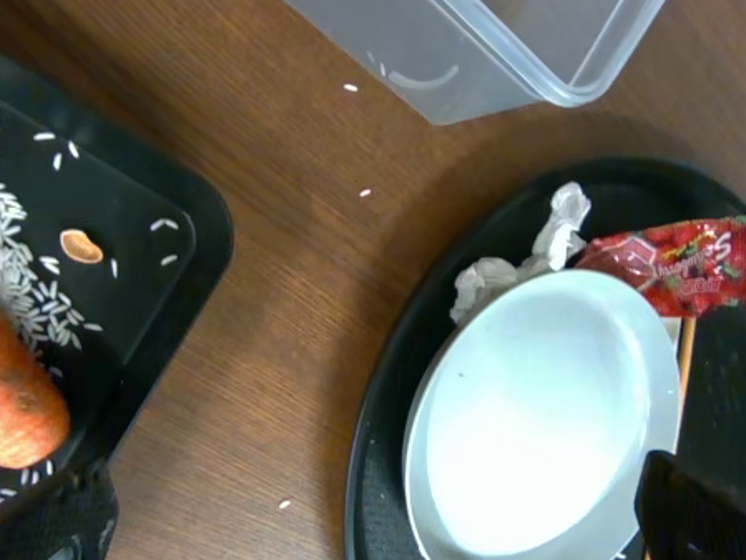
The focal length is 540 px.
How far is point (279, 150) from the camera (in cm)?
24.5
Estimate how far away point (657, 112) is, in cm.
34.0
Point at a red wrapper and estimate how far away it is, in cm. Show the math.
Position in the image: (683, 260)
Edge pixels: (661, 229), (670, 315)
Span in pixels = √((670 − 661)² + (315 − 229)²) = 86 px
Physical span ≈ 5.2 cm
Depth = focal length × physical span ÷ span in pixels = 540 × 5.2 ÷ 86 = 32.7 cm
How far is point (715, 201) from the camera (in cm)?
34.4
